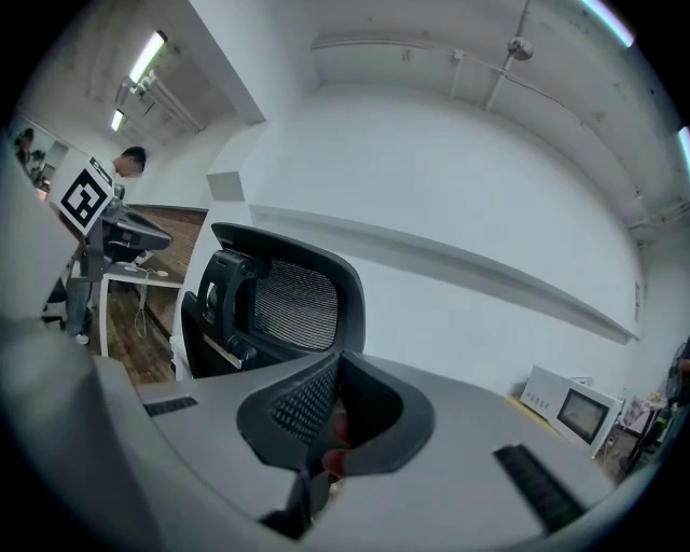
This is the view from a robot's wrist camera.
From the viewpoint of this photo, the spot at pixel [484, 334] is 781 mm away.
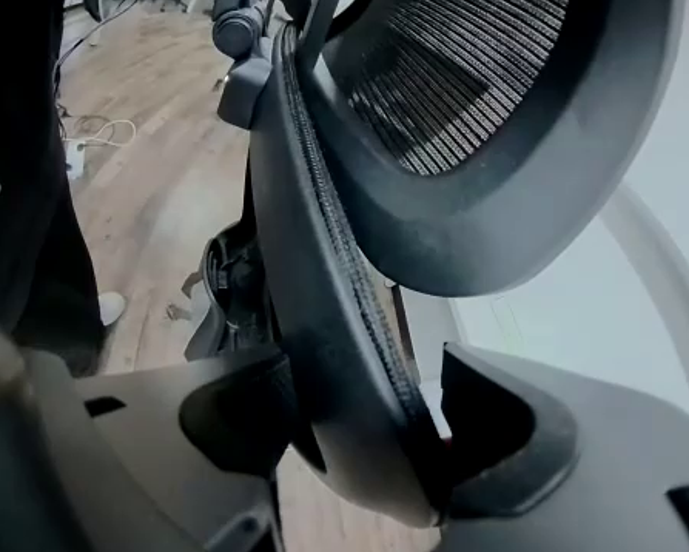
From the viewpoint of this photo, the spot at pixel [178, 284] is 934 mm away.
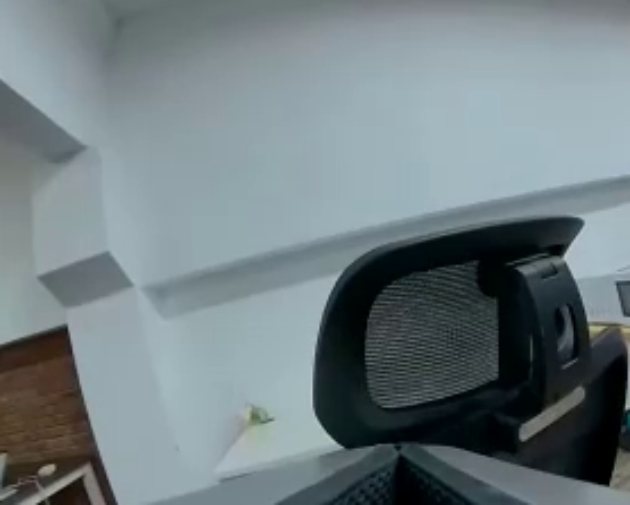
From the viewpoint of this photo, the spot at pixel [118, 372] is 1481 mm away.
